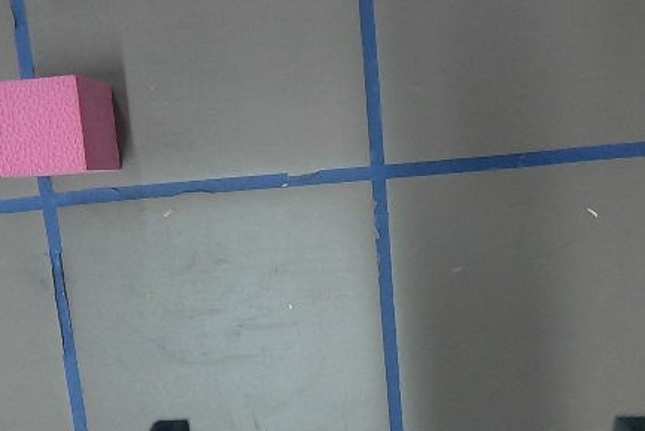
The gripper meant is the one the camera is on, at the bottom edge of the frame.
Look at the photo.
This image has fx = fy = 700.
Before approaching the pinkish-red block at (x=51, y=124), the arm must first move 21 cm left and 6 cm up.
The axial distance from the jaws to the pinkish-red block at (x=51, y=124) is 30 cm.
